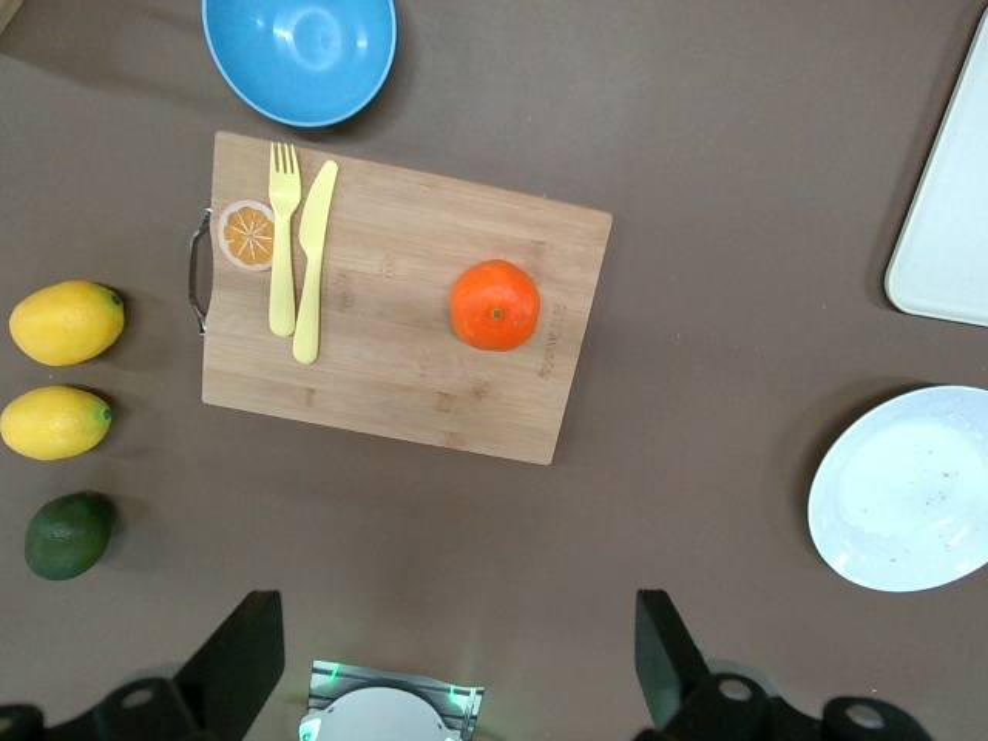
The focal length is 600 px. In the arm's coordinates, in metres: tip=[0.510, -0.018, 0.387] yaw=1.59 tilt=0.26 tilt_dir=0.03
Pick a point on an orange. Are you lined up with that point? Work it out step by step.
Orange: pixel (496, 301)
Spot straight below the gripper: (483, 314)
Offset right in the image ≈ 0.010 m
Offset up in the image ≈ 0.010 m
Image right, in the arm's axes = (cos(yaw), sin(yaw)) = (cos(1.59), sin(1.59)) = (-0.019, 1.000)
Image up, in the arm's axes = (-sin(yaw), cos(yaw)) = (-1.000, -0.019)
Move = offset right × image right + offset up × image up = 0.010 × (-0.019, 1.000) + 0.010 × (-1.000, -0.019) = (-0.010, 0.010) m
Target = tip + move = (0.510, -0.018) + (-0.010, 0.010) = (0.500, -0.008) m
Distance to move = √((-0.010)² + 0.010²) = 0.014 m
Lined up (within 0.02 m)? 0.014 < 0.02, so yes
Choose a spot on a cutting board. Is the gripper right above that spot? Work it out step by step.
Cutting board: pixel (392, 374)
Spot straight below the gripper: (483, 314)
Offset right in the image ≈ -0.084 m
Offset up in the image ≈ -0.069 m
Image right, in the arm's axes = (cos(yaw), sin(yaw)) = (cos(1.59), sin(1.59)) = (-0.019, 1.000)
Image up, in the arm's axes = (-sin(yaw), cos(yaw)) = (-1.000, -0.019)
Move = offset right × image right + offset up × image up = -0.084 × (-0.019, 1.000) + (-0.069) × (-1.000, -0.019) = (0.071, -0.083) m
Target = tip + move = (0.510, -0.018) + (0.071, -0.083) = (0.581, -0.101) m
Distance to move = √(0.071² + (-0.083)²) = 0.109 m
Lined up (within 0.02 m)? 0.109 ≥ 0.02, so no
